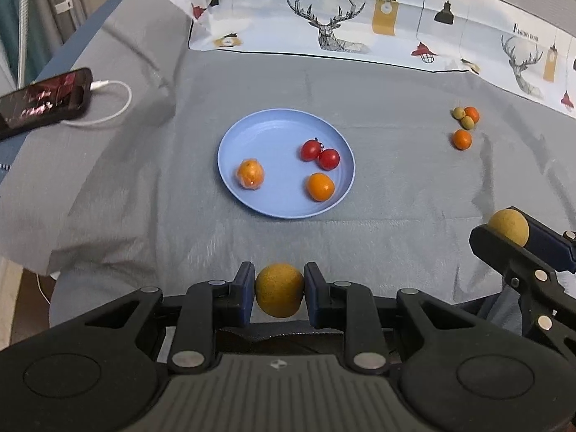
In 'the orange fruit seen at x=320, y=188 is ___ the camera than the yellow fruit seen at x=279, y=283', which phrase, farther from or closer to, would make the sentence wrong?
Closer to

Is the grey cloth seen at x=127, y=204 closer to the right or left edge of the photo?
Left

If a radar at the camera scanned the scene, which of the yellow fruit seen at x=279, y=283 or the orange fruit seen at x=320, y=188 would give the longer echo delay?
The orange fruit

